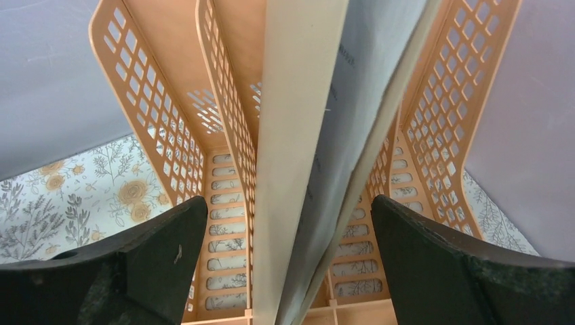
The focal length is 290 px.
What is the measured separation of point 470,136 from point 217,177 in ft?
1.113

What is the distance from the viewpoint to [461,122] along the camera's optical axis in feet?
1.056

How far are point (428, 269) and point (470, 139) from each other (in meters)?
0.273

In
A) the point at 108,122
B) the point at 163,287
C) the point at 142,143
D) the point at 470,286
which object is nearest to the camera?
the point at 470,286

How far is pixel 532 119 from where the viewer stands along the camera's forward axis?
31.2 centimetres

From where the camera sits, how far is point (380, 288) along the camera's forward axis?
1.167 ft

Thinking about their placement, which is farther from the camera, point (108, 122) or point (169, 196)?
point (108, 122)

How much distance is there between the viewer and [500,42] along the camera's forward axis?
247 millimetres

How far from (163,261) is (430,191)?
1.264ft

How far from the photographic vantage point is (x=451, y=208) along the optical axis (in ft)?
1.188

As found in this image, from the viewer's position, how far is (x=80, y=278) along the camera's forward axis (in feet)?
0.197

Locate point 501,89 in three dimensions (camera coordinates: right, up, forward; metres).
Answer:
(0.241, 0.088, 0.331)

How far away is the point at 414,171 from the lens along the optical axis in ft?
1.435

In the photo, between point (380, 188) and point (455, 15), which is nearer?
point (455, 15)

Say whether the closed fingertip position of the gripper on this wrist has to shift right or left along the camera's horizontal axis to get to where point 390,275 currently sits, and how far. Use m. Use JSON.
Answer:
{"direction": "right", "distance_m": 0.043}

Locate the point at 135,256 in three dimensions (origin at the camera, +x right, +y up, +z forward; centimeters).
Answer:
(-4.3, -2.5, 8.1)

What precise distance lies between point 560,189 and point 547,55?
0.146 m

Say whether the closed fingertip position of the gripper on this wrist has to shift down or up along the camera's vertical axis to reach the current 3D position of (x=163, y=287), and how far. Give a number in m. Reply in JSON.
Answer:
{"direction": "down", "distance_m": 0.023}

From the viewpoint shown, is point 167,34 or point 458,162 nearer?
point 167,34

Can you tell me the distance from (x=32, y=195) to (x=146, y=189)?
0.188 meters

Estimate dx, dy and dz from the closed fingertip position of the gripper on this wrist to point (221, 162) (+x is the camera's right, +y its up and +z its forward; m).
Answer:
(-0.108, 0.023, 0.315)

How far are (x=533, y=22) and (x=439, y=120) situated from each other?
0.417 ft

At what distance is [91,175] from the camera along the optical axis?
1.567 ft

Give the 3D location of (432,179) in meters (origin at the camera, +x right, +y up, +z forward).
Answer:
(0.193, -0.018, 0.394)

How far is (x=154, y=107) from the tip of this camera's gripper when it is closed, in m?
0.221

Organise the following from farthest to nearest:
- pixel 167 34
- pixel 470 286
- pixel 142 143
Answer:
1. pixel 167 34
2. pixel 142 143
3. pixel 470 286

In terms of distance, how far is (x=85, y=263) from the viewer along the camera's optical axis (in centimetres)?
6.4
